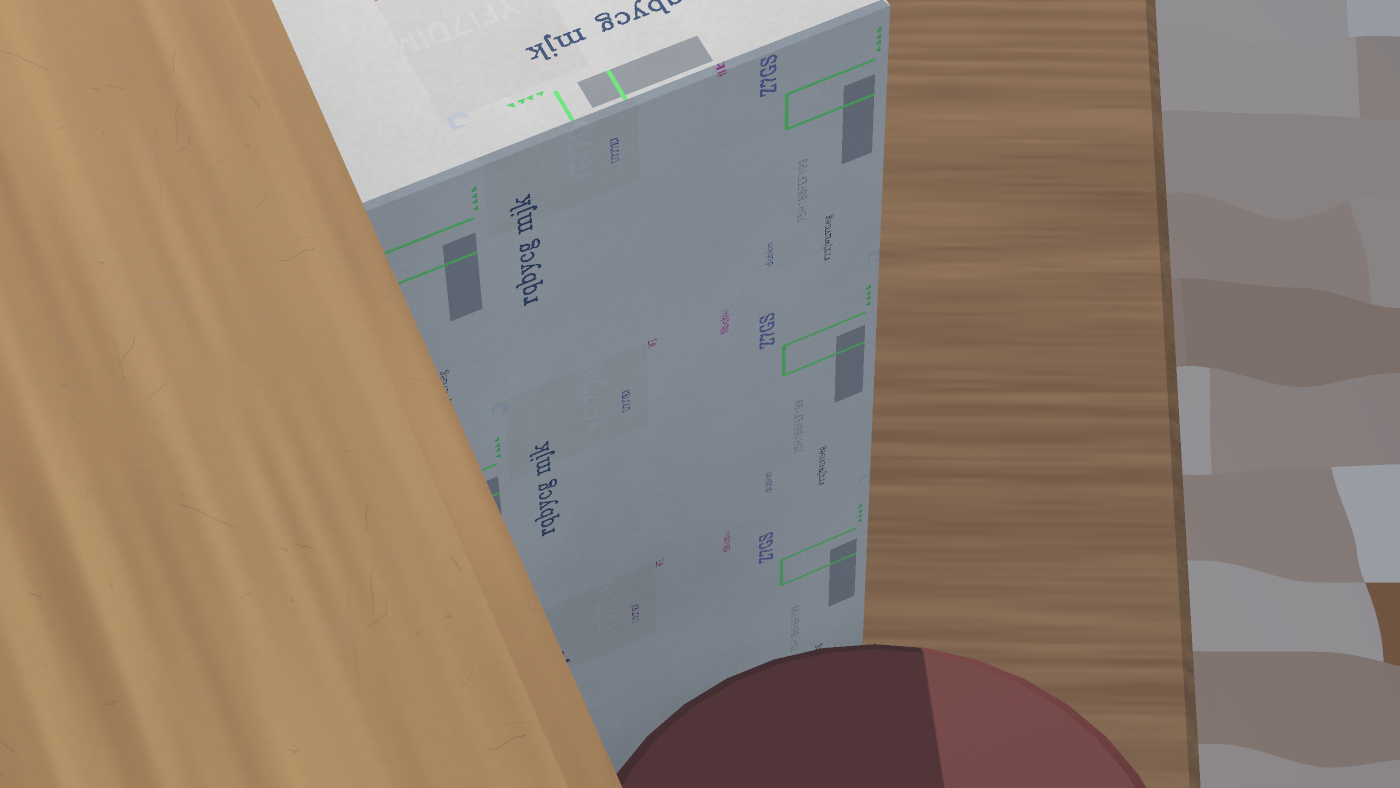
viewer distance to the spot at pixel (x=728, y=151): 53.4 cm.
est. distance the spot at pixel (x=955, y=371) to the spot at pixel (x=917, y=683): 15.9 cm.
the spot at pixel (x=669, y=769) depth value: 55.0 cm.
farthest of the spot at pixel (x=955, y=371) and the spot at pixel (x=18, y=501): The spot at pixel (x=955, y=371).
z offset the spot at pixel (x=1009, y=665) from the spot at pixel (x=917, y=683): 12.0 cm.
